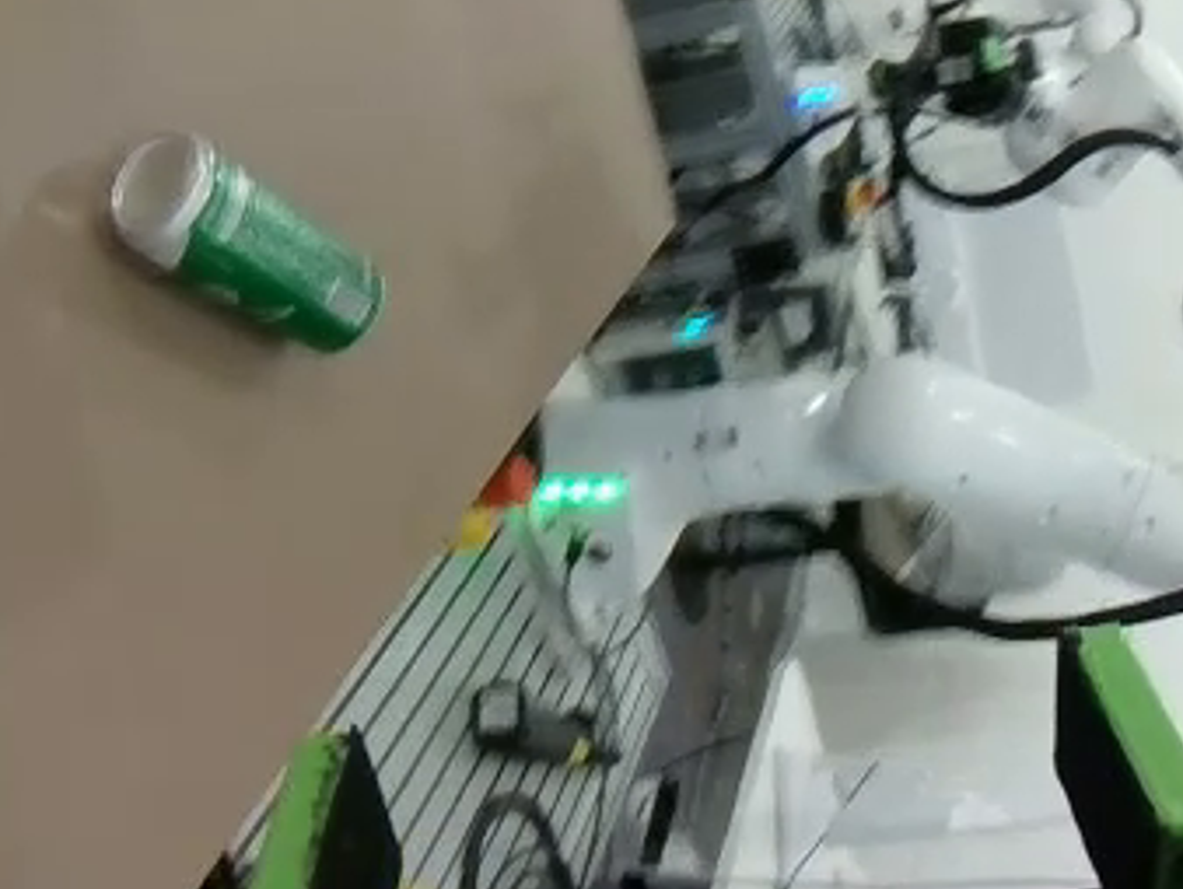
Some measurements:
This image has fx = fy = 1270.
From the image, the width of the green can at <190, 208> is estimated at 1.9 inches.
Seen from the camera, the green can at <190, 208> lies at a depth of 18.3 inches.
